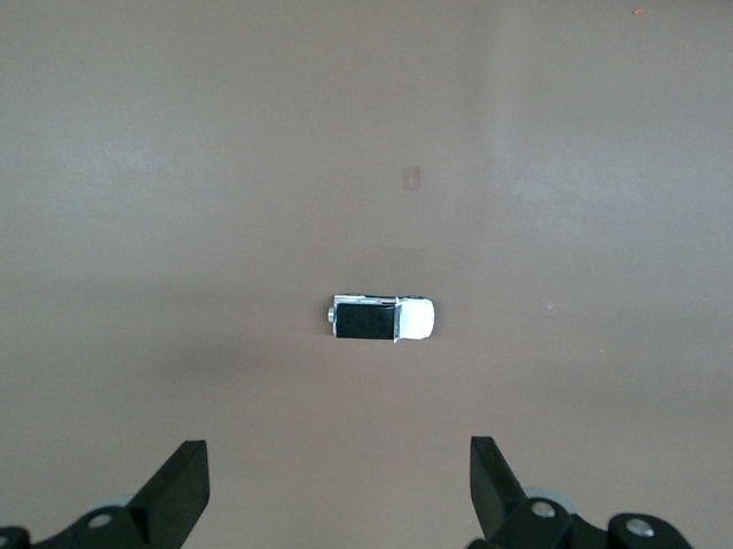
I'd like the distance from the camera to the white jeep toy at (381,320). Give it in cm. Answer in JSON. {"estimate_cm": 53.9}
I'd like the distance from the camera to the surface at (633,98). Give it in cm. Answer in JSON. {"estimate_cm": 54.3}
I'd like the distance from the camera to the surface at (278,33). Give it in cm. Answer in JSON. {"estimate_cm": 53.4}
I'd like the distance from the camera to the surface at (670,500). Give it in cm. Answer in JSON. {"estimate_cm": 61.1}
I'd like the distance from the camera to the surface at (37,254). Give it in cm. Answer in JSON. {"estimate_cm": 56.9}
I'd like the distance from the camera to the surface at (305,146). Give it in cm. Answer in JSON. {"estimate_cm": 55.2}
